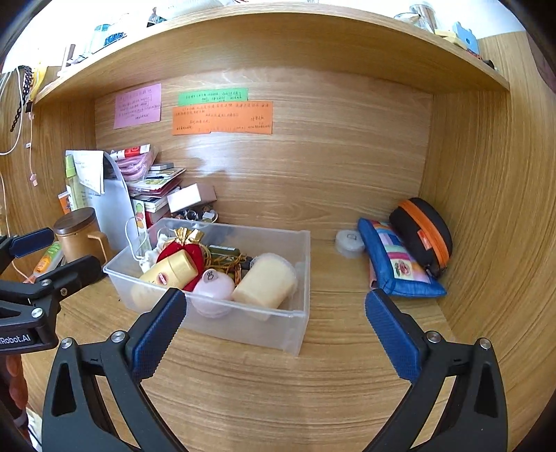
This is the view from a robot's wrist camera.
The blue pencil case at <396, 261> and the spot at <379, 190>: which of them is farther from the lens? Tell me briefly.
Probably the spot at <379, 190>.
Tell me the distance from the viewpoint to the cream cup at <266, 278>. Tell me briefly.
Roughly 0.248 metres from the viewpoint.
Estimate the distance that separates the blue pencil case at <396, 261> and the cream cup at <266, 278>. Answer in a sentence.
I'd say 0.195 metres.
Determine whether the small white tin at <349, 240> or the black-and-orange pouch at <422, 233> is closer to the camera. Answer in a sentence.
The black-and-orange pouch is closer to the camera.
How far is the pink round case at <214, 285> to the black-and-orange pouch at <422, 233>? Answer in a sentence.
I get 0.308 metres.
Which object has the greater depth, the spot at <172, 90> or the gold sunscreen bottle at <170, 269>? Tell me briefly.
Probably the spot at <172, 90>.
